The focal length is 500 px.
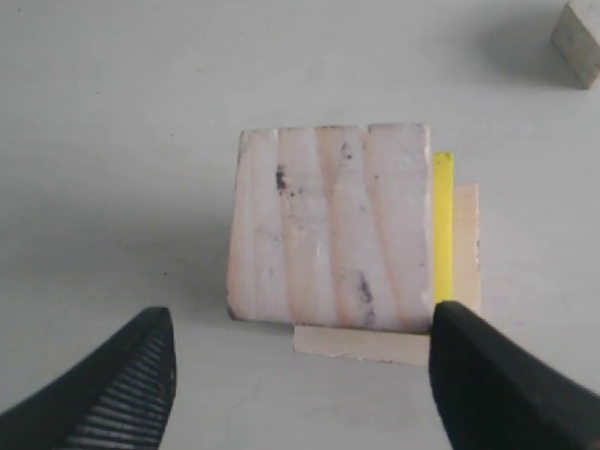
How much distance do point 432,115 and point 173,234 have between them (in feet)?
0.626

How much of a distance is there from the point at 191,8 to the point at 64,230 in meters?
0.192

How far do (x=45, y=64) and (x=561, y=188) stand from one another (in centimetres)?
39.1

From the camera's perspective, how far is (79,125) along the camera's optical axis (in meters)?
0.385

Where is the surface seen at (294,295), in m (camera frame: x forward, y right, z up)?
(0.122, -0.001, -0.017)

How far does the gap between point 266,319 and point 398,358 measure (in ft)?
0.371

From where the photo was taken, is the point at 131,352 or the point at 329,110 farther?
the point at 329,110

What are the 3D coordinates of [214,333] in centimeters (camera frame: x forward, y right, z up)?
(32.8, -5.5, -7.0)

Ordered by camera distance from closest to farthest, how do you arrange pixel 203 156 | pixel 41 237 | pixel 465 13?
1. pixel 465 13
2. pixel 203 156
3. pixel 41 237

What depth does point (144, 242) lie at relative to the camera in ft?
1.158

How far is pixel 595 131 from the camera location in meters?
0.287

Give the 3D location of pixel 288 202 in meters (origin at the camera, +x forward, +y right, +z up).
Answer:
(0.125, -0.003, 0.006)

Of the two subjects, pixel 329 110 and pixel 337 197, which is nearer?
pixel 337 197

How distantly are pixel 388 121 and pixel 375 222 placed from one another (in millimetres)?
217

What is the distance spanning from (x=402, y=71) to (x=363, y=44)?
34 millimetres

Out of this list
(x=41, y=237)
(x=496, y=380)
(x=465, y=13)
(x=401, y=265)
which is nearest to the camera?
(x=496, y=380)

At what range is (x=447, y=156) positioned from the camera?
0.544 feet

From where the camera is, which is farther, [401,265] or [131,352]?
[401,265]

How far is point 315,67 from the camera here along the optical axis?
34.0 centimetres

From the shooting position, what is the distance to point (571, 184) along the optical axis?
0.286 meters

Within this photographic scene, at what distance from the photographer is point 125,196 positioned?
1.193 feet

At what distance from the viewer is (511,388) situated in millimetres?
82

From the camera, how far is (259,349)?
31.9 centimetres
